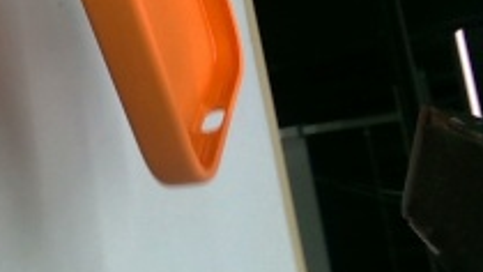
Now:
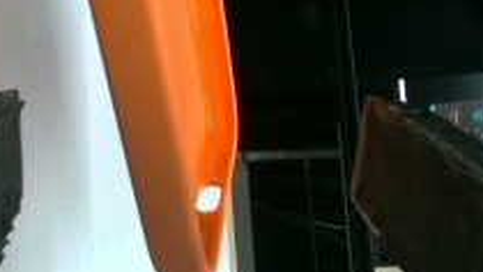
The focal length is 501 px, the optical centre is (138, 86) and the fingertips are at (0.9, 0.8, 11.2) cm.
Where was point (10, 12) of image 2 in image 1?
out of view
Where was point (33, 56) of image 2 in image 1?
[55, 20]
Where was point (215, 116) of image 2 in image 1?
[219, 49]
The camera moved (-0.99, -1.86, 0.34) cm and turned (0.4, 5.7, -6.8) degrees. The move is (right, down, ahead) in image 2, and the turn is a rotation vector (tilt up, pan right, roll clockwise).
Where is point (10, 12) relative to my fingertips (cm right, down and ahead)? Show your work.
Match in image 1: out of view, so can't triangulate
Depth ≈ 18.3 cm
Right of the camera = (x - centre x) × depth / focal length = (10 - 138) × 18.3 / 501 = -4.7 cm
Down from the camera = (y - centre y) × depth / focal length = (12 - 86) × 18.3 / 501 = -2.7 cm
Offset = (right, down, depth) - fingertips = (-4.7, -2.7, 18.3) - (0.9, 0.8, 11.2) = (-5.6, -3.5, 7.1) cm
Would the fingertips close on that exact spot? no
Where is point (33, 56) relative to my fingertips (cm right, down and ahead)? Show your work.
Match in image 1: (55, 20)
Lens distortion: small
With the camera's turn undone = (55, 20) rotated by (-0.4, -5.7, 6.8) degrees = (11, 10)
Disparity in y = 10 - 56 = -46 px
Pixels from centre = 10 - 86 = -76 px
Depth = (focal length × move down - pixels from centre × move ahead) / disparity = (501 × (-1.86) - (-76) × 0.34) / (-46) = (-931.86 - (-25.84)) / (-46) = -906.02 / (-46) = 19.7 cm
Right of the camera = (x - centre x) × depth / focal length = (33 - 138) × 19.7 / 501 = -4.1 cm
Down from the camera = (y - centre y) × depth / focal length = (56 - 86) × 19.7 / 501 = -1.2 cm
Offset = (right, down, depth) - fingertips = (-4.1, -1.2, 19.7) - (0.9, 0.8, 11.2) = (-5.0, -2.0, 8.5) cm
Would the fingertips close on that exact spot? no
